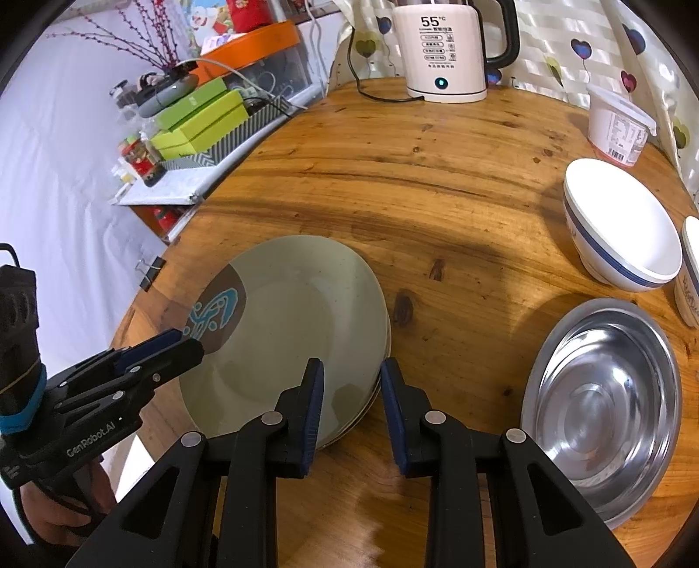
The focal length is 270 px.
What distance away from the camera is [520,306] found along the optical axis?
153mm

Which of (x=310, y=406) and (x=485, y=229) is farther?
(x=485, y=229)

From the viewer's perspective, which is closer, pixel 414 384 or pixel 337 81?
pixel 414 384

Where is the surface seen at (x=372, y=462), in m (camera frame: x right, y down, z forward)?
(0.013, 0.095, 0.132)

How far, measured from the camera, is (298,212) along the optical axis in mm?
257

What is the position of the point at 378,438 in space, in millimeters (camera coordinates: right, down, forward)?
(17, 82, 138)

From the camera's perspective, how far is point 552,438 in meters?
0.10

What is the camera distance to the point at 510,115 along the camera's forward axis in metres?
0.28

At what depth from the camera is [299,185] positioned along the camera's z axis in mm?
282

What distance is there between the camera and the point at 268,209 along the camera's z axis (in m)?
0.28

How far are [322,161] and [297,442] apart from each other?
310 millimetres

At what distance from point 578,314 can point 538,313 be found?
46 mm

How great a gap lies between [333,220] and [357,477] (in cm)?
20.4

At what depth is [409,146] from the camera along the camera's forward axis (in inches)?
10.69

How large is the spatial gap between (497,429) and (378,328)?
0.304 feet

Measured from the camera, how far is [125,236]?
0.78 metres

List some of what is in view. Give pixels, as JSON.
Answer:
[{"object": "white tub", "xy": [617, 127]}, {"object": "blue band", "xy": [603, 251]}, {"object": "steel dish", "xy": [607, 401]}]
